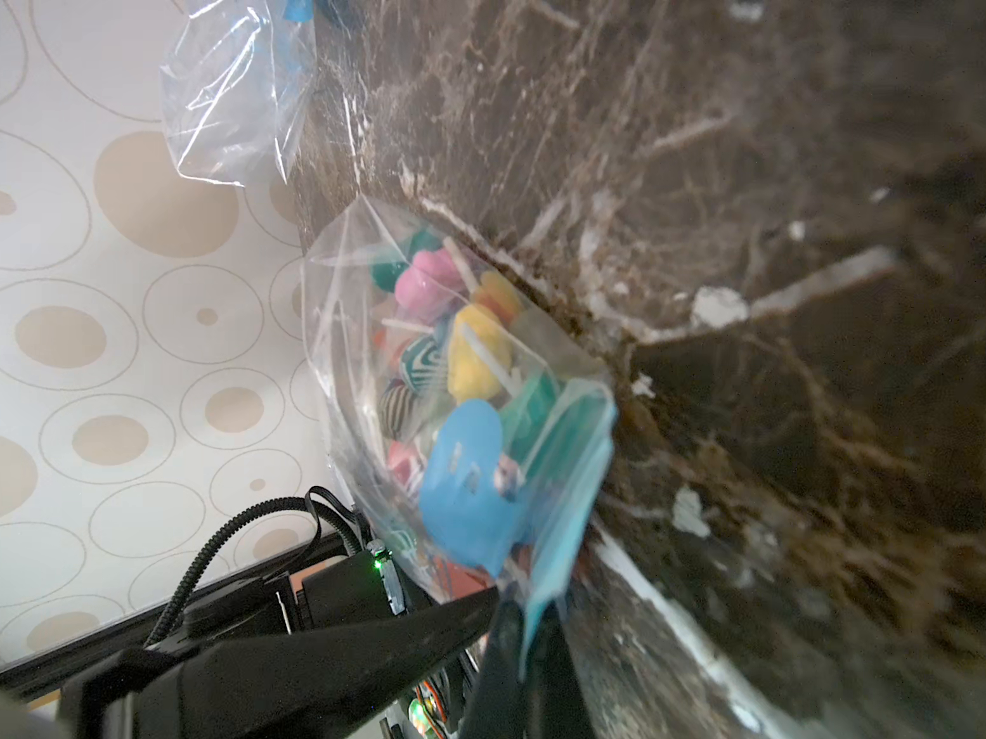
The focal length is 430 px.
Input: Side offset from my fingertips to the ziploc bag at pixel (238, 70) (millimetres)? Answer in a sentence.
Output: The lateral offset of the ziploc bag at pixel (238, 70) from the gripper fingertips is 141 millimetres to the left.
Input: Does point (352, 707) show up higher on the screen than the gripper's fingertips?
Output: No.
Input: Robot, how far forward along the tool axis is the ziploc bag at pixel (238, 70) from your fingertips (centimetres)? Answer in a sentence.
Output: The forward offset of the ziploc bag at pixel (238, 70) from the gripper's fingertips along the approach axis is 18.4 centimetres.
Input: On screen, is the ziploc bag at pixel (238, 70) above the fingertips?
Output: Yes.
